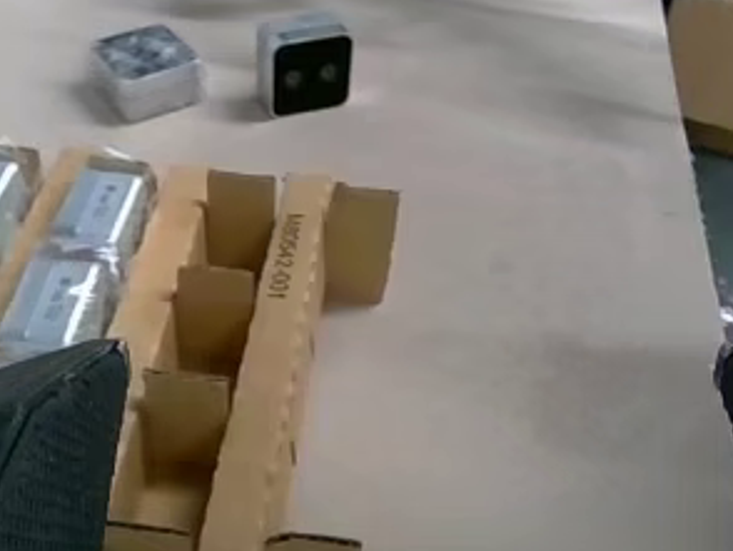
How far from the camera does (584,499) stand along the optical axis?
314 mm

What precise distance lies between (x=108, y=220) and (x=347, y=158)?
0.480 ft

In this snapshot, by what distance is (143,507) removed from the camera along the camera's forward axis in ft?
0.955

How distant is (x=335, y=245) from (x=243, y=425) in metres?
0.103

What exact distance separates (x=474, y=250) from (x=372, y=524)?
138 millimetres

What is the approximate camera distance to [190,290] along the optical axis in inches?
12.38

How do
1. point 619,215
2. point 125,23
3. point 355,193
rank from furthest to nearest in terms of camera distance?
point 125,23
point 619,215
point 355,193

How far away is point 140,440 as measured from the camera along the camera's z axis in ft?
0.941

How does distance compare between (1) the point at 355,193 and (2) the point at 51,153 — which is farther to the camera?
(2) the point at 51,153

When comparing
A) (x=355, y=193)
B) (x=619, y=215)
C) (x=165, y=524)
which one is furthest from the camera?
(x=619, y=215)

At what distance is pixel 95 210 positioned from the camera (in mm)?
322

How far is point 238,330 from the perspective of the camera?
32.0 centimetres

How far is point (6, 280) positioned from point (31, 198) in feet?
0.152

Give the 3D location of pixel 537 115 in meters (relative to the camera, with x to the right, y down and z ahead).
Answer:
(0.081, -0.076, 0.474)

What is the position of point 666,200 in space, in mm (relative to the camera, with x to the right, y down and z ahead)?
(130, -32, 433)

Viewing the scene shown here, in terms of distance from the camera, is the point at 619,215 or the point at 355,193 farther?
the point at 619,215

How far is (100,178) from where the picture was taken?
335mm

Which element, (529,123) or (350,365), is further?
(529,123)

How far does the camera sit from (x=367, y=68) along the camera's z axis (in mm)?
492

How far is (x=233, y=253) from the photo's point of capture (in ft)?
1.161

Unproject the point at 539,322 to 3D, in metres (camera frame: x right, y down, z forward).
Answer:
(0.065, 0.018, 0.372)

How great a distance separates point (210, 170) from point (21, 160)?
6.7 centimetres

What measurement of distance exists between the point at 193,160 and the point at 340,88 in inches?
3.12
